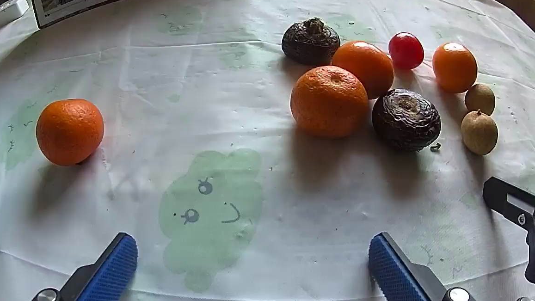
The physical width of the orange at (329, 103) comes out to 38mm.
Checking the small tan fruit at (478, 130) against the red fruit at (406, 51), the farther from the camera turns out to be the red fruit.
